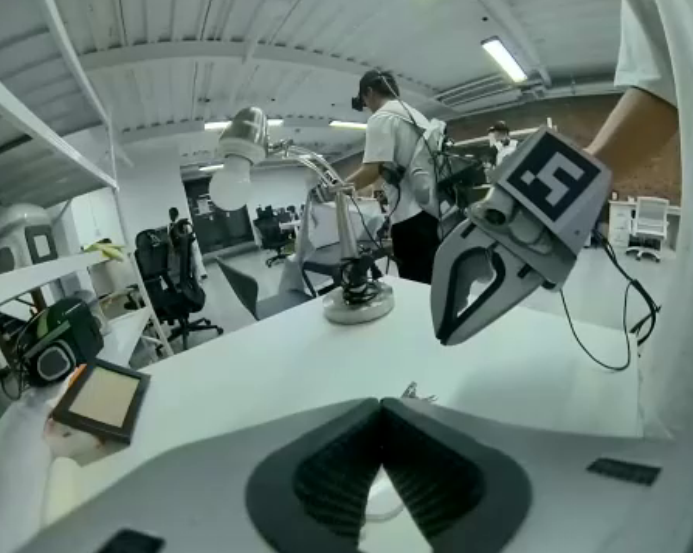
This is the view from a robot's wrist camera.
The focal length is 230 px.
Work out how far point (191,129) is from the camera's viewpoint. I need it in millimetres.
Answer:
3200
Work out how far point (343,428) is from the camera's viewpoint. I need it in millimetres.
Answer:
83
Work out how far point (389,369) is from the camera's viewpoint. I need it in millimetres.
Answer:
292
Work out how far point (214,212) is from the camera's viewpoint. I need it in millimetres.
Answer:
5458
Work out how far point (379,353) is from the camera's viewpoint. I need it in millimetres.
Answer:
330
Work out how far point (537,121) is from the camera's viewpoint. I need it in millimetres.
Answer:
2985
